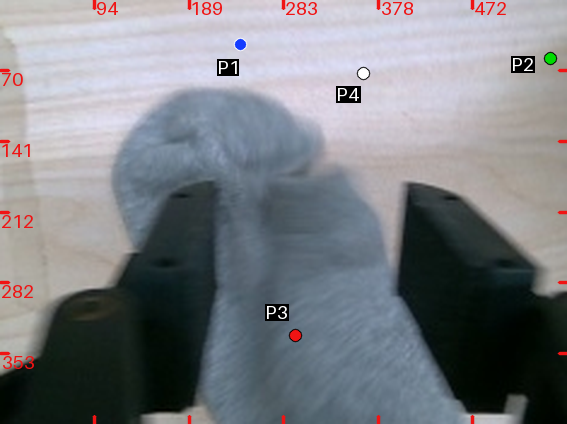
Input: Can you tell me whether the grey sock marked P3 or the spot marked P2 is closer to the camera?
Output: The grey sock marked P3
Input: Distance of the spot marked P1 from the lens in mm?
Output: 173 mm
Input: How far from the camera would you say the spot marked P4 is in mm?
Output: 176 mm
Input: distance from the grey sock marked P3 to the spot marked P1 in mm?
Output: 95 mm
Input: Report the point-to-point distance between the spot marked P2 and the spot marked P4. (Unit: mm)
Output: 66 mm
